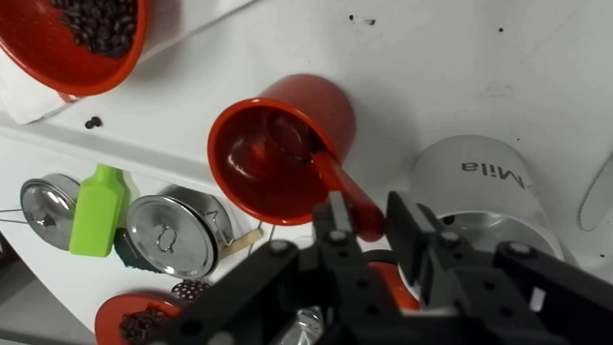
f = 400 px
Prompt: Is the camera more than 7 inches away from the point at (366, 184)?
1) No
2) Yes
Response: 2)

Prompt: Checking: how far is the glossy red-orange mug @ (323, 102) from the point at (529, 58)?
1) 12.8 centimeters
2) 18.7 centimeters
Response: 1)

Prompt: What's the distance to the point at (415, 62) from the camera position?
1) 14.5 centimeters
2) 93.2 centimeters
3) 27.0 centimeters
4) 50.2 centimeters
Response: 3)

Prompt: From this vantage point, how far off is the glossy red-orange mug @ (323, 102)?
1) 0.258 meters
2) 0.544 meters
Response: 1)

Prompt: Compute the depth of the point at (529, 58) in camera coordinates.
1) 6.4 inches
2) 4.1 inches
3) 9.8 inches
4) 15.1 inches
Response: 3)

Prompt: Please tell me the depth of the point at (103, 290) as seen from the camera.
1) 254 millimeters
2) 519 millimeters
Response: 2)

